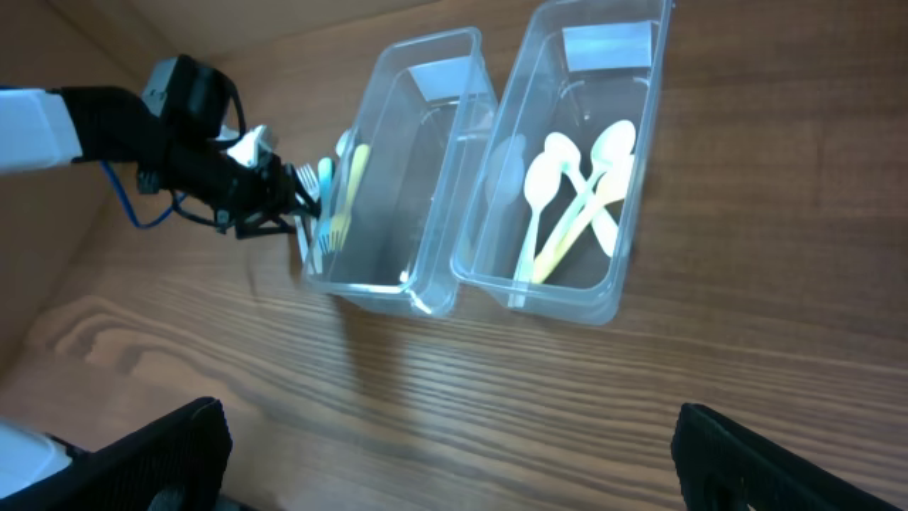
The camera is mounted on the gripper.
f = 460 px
[request] How far left/right must the TCP travel to sit in line with the white spoon at (544, 172)?
Options: 3.7 inches to the right | 3.7 inches to the left
[reply] 3.7 inches to the right
[request] How much does the wrist need to advance for the fingertips to be even with the white spoon at (544, 172)?
Options: 72.3 inches | 15.7 inches | 33.7 inches | 7.3 inches
[reply] 15.7 inches
